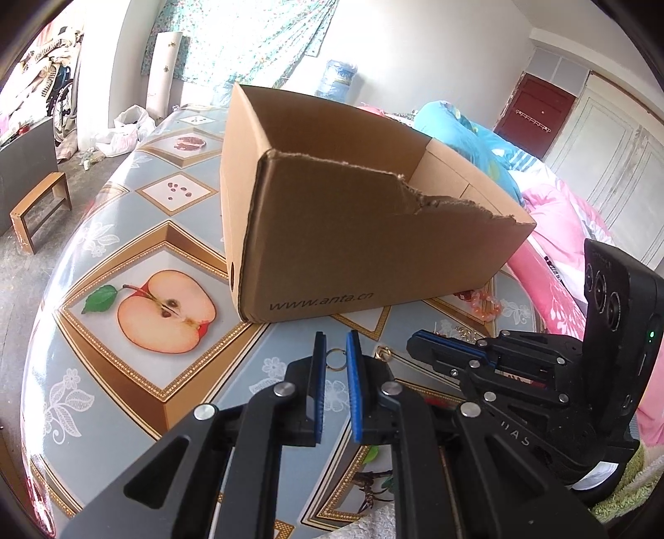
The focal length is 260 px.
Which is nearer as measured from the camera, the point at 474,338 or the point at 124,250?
the point at 124,250

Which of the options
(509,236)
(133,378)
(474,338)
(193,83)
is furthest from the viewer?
(193,83)

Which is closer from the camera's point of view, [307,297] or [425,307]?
[307,297]

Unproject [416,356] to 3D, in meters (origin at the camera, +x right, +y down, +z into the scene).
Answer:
(0.055, 0.051, 0.156)

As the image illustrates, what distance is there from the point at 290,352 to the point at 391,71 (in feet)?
8.040

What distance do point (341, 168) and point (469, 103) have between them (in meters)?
3.040

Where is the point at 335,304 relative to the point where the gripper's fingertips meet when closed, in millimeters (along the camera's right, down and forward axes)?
(2, -17, 44)

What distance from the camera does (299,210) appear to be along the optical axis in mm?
100

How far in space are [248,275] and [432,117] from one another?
0.653 meters

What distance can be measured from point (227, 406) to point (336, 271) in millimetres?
98

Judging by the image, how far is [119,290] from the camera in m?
0.131

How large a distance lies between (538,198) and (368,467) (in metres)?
0.788

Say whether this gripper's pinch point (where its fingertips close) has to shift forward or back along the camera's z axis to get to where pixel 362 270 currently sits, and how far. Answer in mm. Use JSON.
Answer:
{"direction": "forward", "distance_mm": 22}

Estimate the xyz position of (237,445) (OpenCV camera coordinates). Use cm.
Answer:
(-2.5, 4.3, 5.3)

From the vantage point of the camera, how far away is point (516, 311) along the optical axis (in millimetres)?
276

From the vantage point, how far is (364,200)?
0.352 ft

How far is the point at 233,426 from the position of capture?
65 millimetres

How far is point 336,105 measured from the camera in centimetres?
25.6

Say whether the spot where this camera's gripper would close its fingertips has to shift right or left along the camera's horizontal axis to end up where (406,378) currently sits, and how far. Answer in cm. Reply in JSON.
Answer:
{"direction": "right", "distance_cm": 5.5}

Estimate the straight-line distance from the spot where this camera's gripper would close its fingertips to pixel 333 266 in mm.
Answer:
42

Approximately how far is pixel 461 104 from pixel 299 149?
2.776 metres

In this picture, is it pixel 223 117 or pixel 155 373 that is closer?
pixel 155 373

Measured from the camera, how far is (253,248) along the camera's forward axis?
4.26 inches

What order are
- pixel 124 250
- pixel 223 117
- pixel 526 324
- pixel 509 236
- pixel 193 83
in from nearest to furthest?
1. pixel 124 250
2. pixel 509 236
3. pixel 526 324
4. pixel 223 117
5. pixel 193 83

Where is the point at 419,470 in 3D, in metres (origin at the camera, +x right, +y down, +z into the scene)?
(0.021, 0.046, 0.046)

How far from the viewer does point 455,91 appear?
1850 millimetres

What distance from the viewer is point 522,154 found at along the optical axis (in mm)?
642
